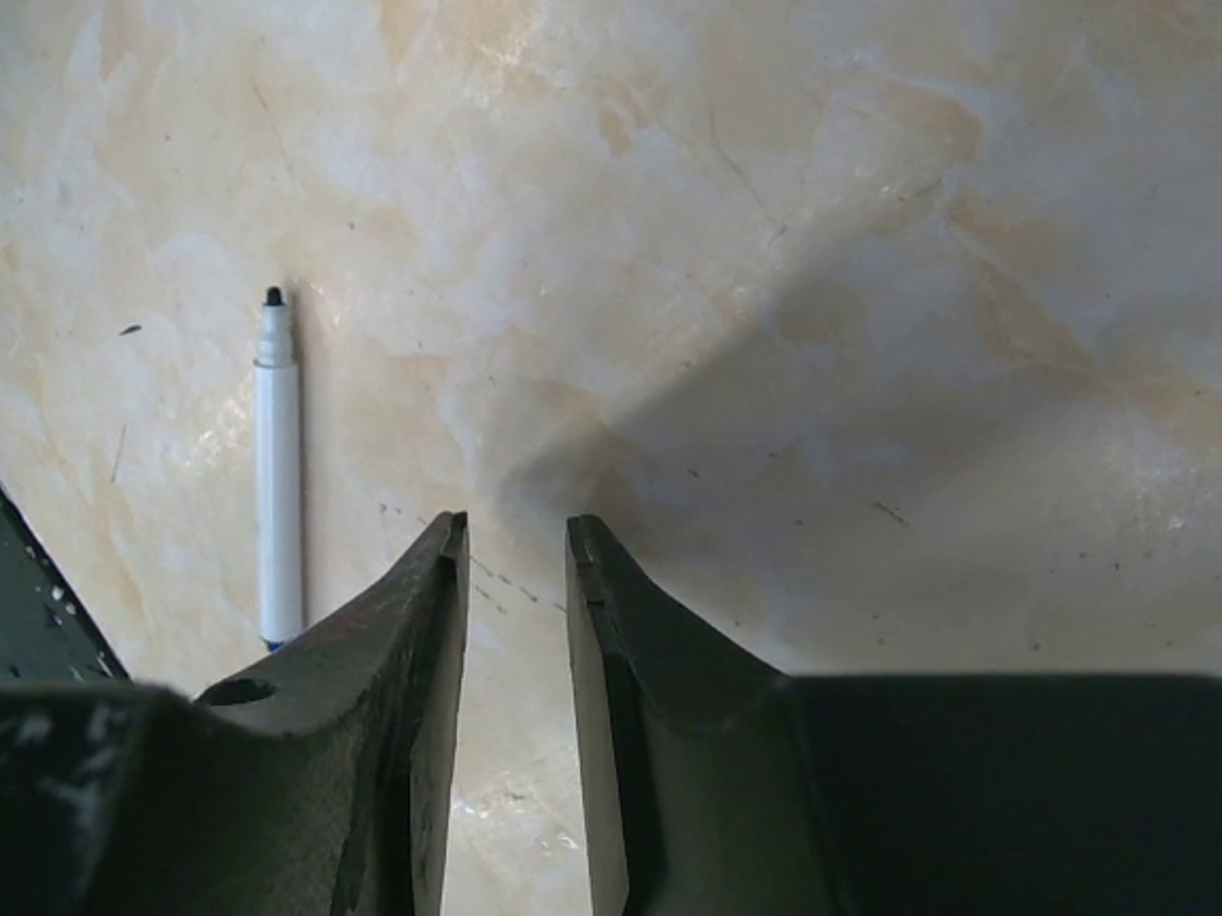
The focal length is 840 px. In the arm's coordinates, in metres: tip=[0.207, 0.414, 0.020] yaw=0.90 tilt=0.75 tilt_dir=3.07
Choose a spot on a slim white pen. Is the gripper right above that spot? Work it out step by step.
Slim white pen: at (275, 364)
Going straight down, the gripper lands at: (541, 510)
Error right in the image ≈ -0.064 m
Error up in the image ≈ 0.021 m
Image right, in the arm's axes = (cos(yaw), sin(yaw)) = (cos(0.90), sin(0.90)) = (0.622, 0.783)
Image up, in the arm's axes = (-sin(yaw), cos(yaw)) = (-0.783, 0.622)
Move = error right · image right + error up · image up = -0.064 · (0.622, 0.783) + 0.021 · (-0.783, 0.622) = (-0.056, -0.037) m
Goal = tip + move = (0.207, 0.414) + (-0.056, -0.037) = (0.151, 0.377) m
Length of the move = √((-0.056)² + (-0.037)²) = 0.067 m
Lined up (within 0.02 m)? 0.067 ≥ 0.02, so no
